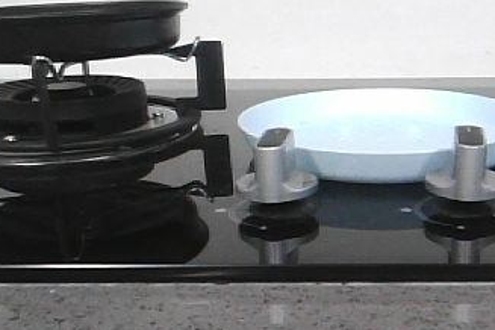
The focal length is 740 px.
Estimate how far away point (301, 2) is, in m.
0.76
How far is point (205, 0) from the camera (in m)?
0.76
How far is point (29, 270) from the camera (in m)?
0.32
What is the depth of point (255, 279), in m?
0.32
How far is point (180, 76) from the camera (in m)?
0.80
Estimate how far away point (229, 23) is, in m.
0.77
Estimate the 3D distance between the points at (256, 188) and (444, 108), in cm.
23.1
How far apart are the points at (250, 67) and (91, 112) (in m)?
0.33
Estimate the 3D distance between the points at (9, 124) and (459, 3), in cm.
46.4
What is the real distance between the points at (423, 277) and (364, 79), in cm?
51.9
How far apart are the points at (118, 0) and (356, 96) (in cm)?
35.8
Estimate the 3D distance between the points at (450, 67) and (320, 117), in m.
0.28
